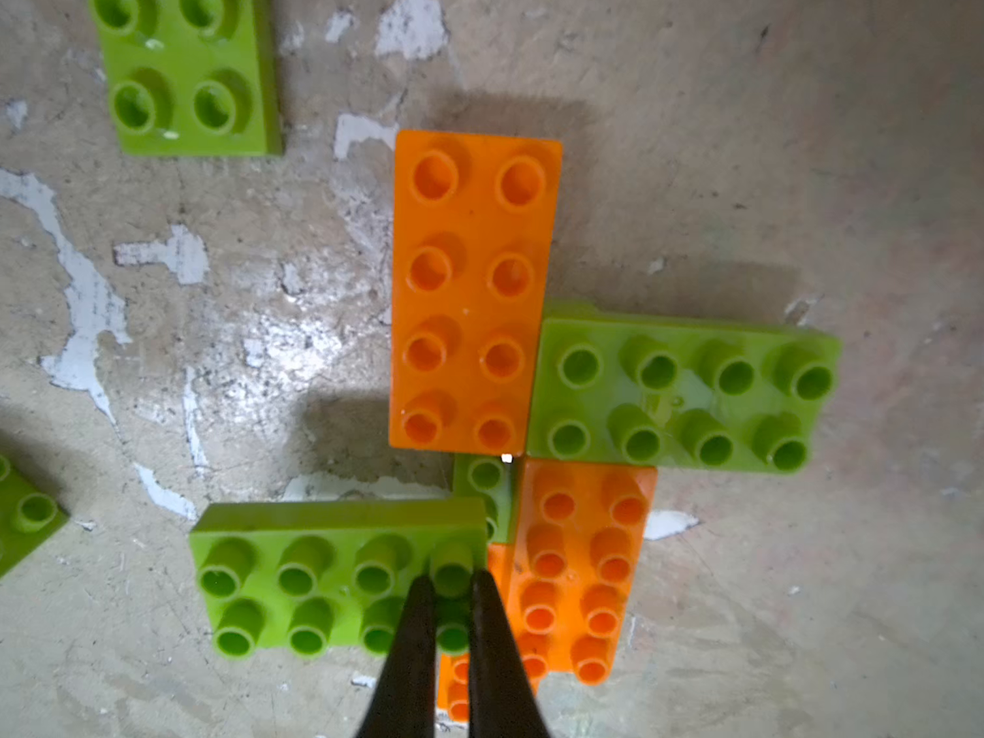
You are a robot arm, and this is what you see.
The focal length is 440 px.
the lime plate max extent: 5.8 cm
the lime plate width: 3.1 cm
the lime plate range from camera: 9.7 cm
